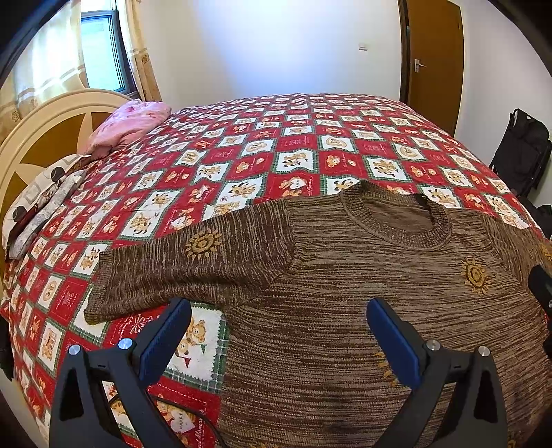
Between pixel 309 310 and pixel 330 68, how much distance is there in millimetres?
2245

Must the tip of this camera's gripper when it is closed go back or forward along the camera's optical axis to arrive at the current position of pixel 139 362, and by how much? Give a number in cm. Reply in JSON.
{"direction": "back", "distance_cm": 7.5}

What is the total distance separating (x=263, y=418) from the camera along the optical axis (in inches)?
5.15

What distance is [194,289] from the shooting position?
0.21 metres

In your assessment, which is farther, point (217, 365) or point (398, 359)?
point (217, 365)

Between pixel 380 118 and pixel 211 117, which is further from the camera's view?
pixel 211 117

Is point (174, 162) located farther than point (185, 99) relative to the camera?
No

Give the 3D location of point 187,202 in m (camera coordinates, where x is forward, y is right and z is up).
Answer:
(0.372, -0.171, 0.067)

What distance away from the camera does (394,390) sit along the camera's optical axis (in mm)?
130

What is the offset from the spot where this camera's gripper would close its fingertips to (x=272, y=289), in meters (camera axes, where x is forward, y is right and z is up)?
(0.079, -0.006, -0.018)

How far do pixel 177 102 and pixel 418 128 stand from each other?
86.24 inches

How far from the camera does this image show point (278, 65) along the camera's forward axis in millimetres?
1549

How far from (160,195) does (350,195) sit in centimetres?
37.9

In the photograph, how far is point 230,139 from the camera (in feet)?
1.89

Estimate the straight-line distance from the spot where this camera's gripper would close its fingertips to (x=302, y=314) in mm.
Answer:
78

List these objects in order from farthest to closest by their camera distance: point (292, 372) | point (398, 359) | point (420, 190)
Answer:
point (420, 190)
point (292, 372)
point (398, 359)

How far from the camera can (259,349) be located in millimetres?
173

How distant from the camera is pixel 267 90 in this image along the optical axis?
173.4 cm

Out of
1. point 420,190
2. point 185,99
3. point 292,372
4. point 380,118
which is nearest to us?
point 292,372

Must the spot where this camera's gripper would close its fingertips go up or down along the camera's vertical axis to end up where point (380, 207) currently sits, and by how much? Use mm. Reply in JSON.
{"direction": "up", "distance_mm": 80}

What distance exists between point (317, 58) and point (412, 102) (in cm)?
109.2

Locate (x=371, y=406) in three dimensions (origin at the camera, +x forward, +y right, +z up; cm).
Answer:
(12.5, 8.0, -14.5)

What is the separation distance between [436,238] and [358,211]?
123 mm

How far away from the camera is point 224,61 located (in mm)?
1491

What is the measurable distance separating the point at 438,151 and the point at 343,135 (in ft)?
0.95

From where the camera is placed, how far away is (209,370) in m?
0.17

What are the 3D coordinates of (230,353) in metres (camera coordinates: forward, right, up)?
(0.172, -0.044, -0.107)
